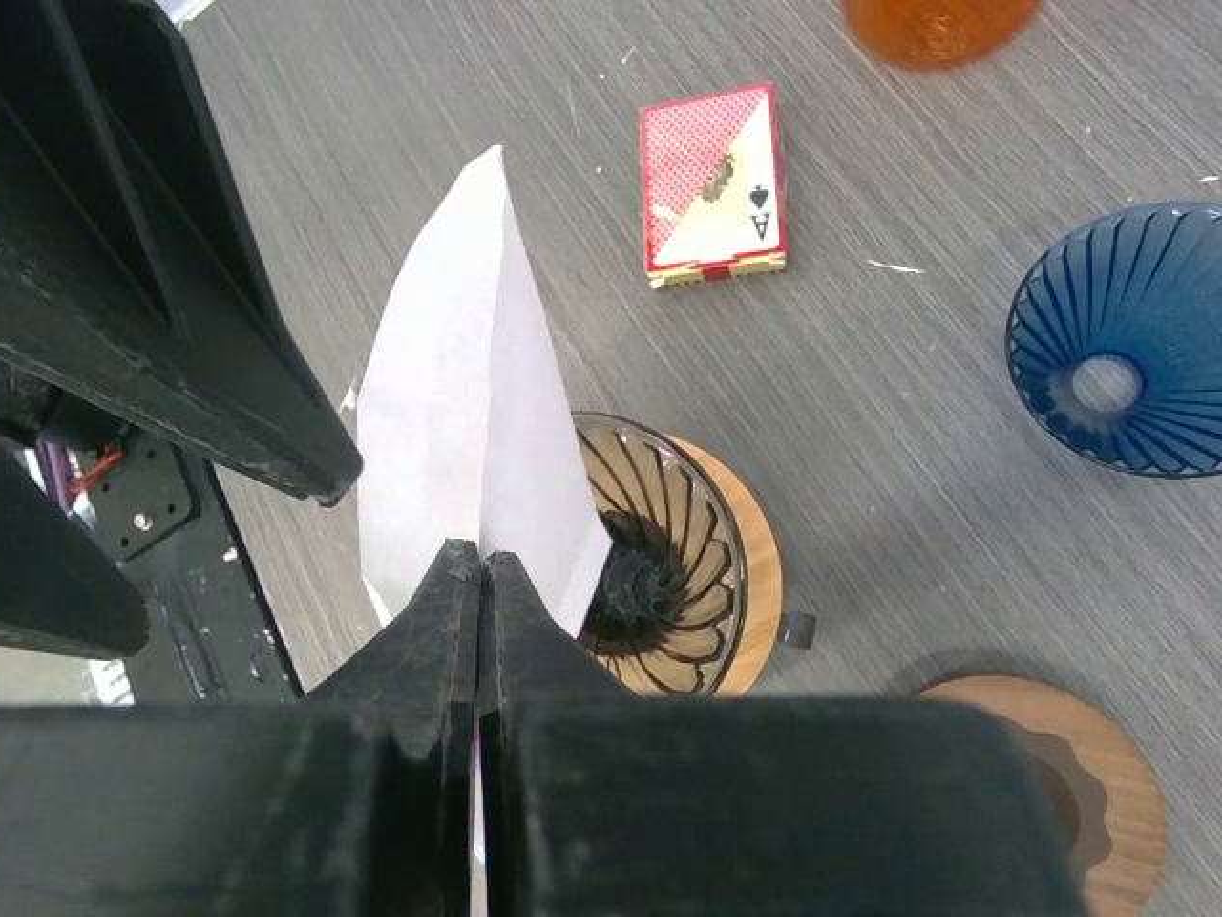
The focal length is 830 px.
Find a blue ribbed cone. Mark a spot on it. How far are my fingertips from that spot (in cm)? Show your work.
Where the fingertips would meet: pixel (481, 569), depth: about 14.9 cm
Blue ribbed cone: pixel (1167, 297), depth: about 30.5 cm
Ahead = object depth - fingertip depth = 30.5 - 14.9 = 15.6 cm
Right of the fingertips: about 25.3 cm
Down from the fingertips: about -8.2 cm
Straight-line distance = sqrt(ahead^2 + right^2 + down^2) = sqrt(15.6^2 + 25.3^2 + (-8.2)^2) = 30.8 cm
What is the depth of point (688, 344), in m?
0.41
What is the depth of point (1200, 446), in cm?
27.9
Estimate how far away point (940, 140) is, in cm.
38.5
